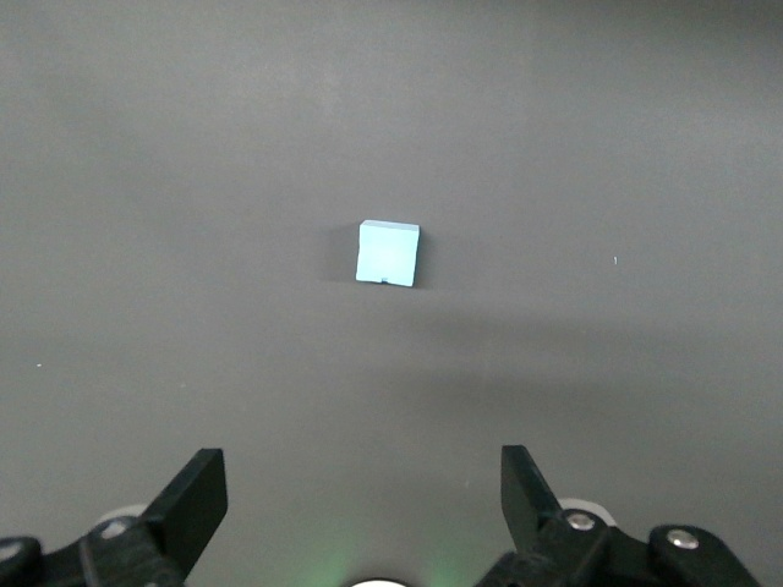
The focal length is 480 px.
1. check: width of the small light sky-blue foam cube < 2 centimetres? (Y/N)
N
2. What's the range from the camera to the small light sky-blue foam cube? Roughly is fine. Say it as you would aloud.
fifty-two centimetres
